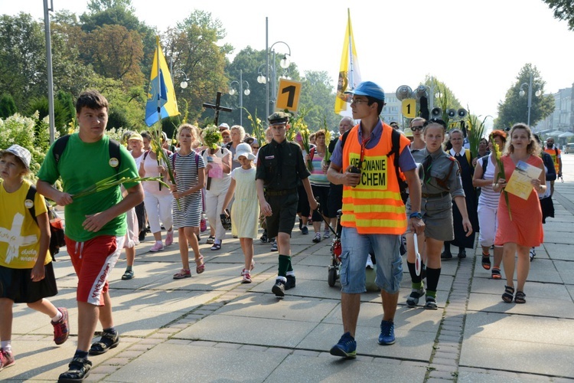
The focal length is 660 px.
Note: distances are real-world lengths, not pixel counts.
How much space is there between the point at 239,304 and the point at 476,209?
5109mm

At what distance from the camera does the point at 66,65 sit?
166 feet

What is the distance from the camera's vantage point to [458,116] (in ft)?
58.7

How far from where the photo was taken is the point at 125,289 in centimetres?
733

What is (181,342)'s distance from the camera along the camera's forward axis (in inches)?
203

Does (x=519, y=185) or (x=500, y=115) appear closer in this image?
(x=519, y=185)

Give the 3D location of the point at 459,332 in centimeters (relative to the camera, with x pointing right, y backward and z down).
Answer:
(142, -543, 116)

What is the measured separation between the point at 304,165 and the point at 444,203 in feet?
5.25

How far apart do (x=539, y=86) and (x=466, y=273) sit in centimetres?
6387

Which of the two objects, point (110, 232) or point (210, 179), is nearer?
point (110, 232)

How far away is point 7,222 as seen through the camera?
15.8ft

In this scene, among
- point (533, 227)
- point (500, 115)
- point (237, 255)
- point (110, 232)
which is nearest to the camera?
point (110, 232)

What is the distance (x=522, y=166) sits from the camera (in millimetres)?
6605

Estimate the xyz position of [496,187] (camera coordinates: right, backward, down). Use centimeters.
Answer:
(212, -670, -4)

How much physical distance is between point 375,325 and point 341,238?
109cm

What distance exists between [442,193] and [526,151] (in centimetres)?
104

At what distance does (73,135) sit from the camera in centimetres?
466

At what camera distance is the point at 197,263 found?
8117 mm

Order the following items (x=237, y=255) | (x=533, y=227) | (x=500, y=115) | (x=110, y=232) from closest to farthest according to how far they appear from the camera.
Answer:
(x=110, y=232), (x=533, y=227), (x=237, y=255), (x=500, y=115)

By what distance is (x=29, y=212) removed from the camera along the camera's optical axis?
484cm

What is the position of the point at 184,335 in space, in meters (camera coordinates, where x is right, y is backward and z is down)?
(-0.83, -5.36, 1.17)

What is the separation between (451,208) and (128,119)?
3845 centimetres

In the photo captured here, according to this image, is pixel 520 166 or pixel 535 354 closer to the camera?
pixel 535 354
